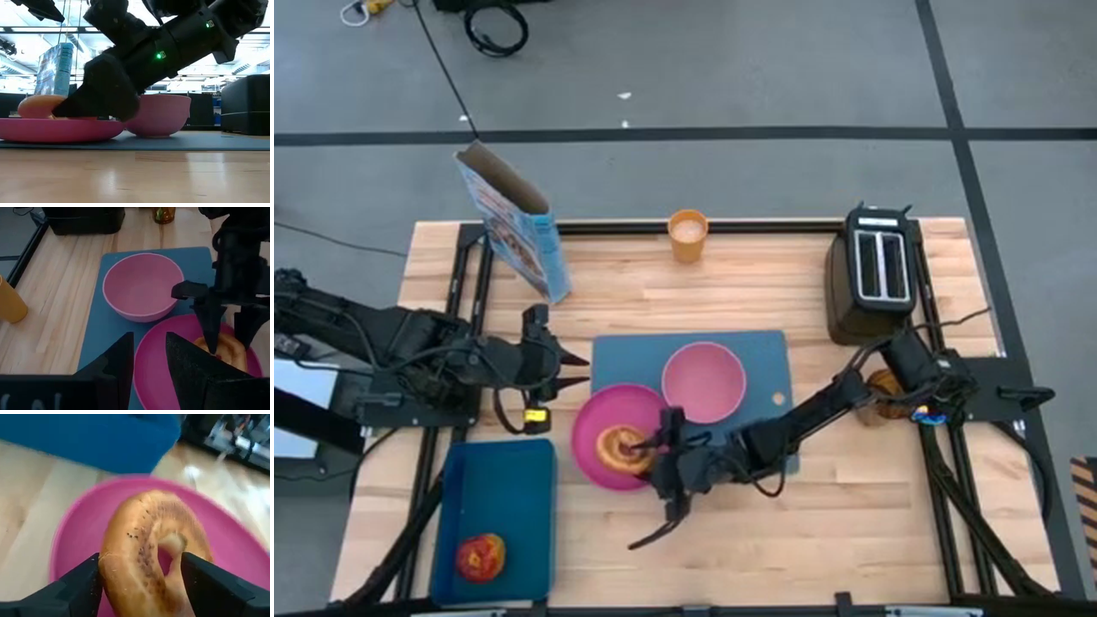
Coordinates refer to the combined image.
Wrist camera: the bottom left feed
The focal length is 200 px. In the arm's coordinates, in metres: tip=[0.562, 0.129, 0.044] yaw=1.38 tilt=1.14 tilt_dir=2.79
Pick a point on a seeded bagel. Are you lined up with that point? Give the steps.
Seeded bagel: at (145, 555)
Where the gripper would land if lowered straight down: (145, 559)
Offset right in the image ≈ -0.005 m
Offset up in the image ≈ -0.006 m, after correcting for the viewing angle (in raw pixels, the point is above the landing spot)
Image right, in the arm's axes = (cos(yaw), sin(yaw)) = (cos(1.38), sin(1.38)) = (0.190, 0.982)
Image up, in the arm's axes = (-sin(yaw), cos(yaw)) = (-0.982, 0.190)
Move = offset right × image right + offset up × image up = -0.005 × (0.190, 0.982) + (-0.006) × (-0.982, 0.190) = (0.005, -0.006) m
Target = tip + move = (0.562, 0.129) + (0.005, -0.006) = (0.567, 0.123) m
Length of the move = √(0.005² + (-0.006)²) = 0.008 m
Lined up (within 0.02 m)? 0.008 < 0.02, so yes
